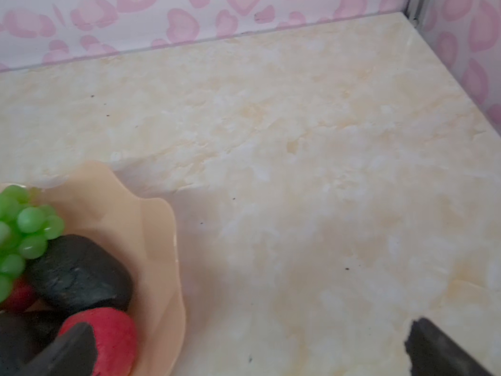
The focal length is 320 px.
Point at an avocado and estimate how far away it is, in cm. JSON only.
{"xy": [79, 279], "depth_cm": 25.7}
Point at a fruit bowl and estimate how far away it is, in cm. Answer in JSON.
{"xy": [129, 223], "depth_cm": 30.3}
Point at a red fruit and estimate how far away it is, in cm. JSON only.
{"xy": [111, 324], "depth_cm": 23.0}
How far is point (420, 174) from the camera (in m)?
0.35
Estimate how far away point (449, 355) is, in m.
0.07
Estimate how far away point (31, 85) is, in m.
0.51
